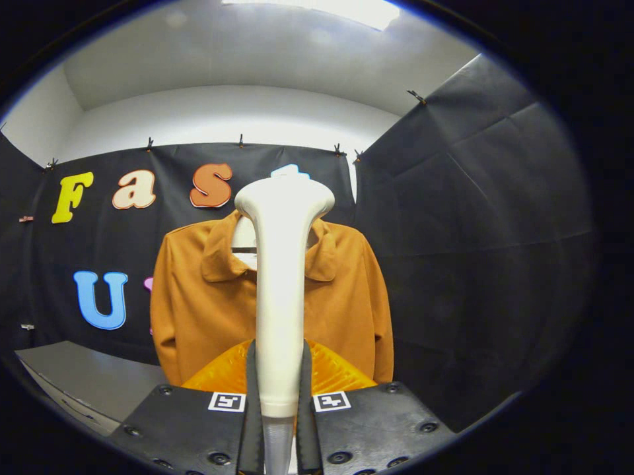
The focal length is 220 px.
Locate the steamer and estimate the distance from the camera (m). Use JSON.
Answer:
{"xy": [281, 277], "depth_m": 0.124}

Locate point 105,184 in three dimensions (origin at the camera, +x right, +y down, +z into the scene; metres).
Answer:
(-1.008, -0.328, 0.645)

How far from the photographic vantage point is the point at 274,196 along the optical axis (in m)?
0.146

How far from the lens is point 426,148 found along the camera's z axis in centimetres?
69.6

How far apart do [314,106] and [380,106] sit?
0.825 m

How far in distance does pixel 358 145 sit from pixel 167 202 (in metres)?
1.265

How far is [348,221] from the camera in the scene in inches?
45.69

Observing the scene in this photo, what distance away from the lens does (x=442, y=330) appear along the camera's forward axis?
1.825 feet

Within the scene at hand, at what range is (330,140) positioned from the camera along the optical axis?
1.293 meters

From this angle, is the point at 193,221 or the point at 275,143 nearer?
the point at 193,221

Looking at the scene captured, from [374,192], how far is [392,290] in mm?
571

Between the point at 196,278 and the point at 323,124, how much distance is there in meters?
1.449

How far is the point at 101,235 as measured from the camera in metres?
0.597

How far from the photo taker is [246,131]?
1071mm

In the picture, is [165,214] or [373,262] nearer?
[373,262]

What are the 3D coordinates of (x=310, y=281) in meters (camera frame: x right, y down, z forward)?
(-0.010, 0.086, 0.366)

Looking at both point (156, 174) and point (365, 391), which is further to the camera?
point (156, 174)

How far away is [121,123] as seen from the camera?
0.754 m

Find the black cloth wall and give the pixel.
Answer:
[467,251]
